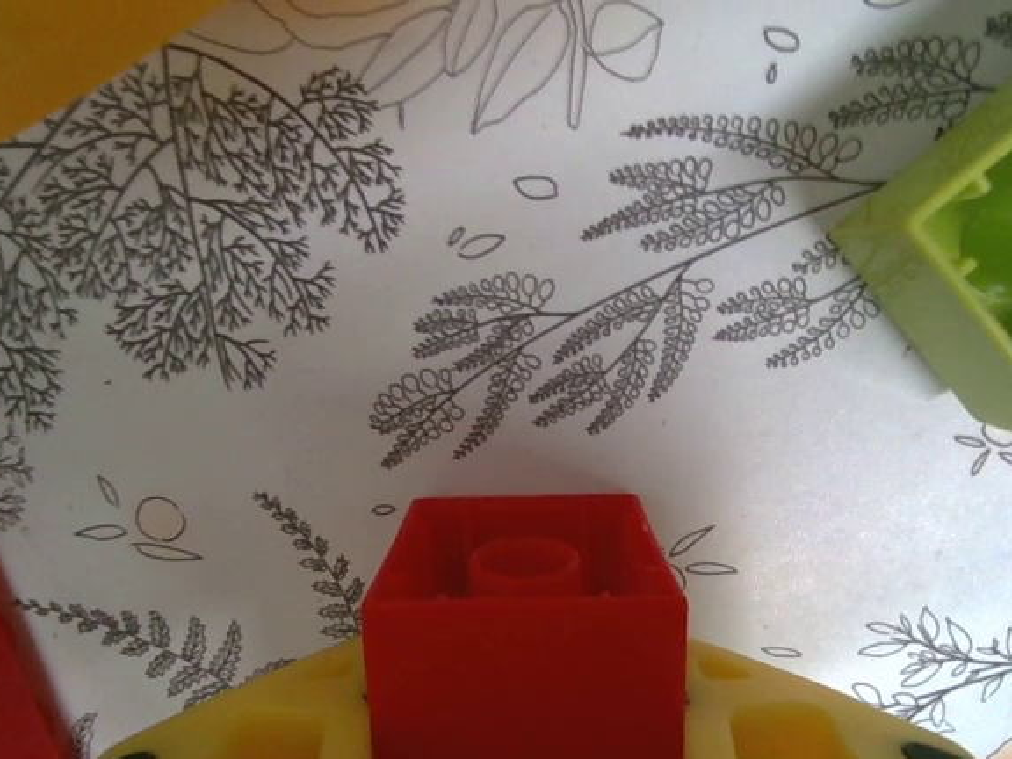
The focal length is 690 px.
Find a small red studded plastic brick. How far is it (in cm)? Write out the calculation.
Location: (526, 642)
Opposite edges: (366, 668), (687, 668)
Size in the image = 687 − 366 = 321 px
Physical size ≈ 3.0 cm
Distance = focal length × physical size ÷ size in the image = 690 × 3.0 ÷ 321 = 6.4 cm
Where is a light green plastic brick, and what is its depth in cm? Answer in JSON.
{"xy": [981, 248], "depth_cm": 7.7}
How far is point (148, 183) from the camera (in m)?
0.091
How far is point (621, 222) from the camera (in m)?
0.089
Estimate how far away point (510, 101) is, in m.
0.086
